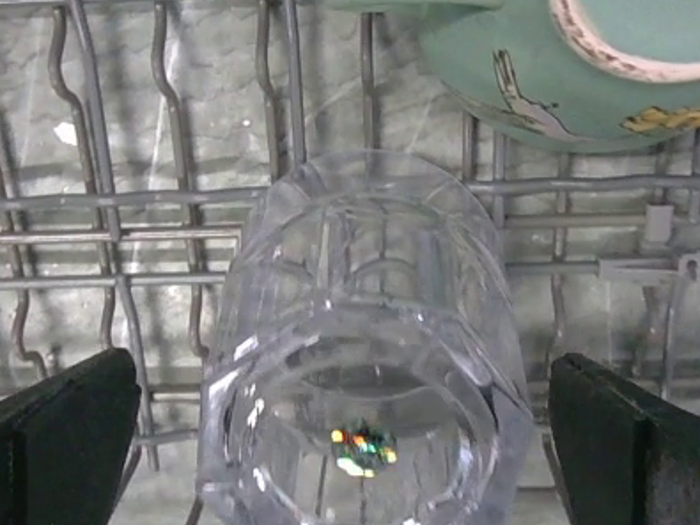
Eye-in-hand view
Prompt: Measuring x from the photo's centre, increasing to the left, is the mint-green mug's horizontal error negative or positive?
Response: negative

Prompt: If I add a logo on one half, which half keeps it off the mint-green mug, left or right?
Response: left

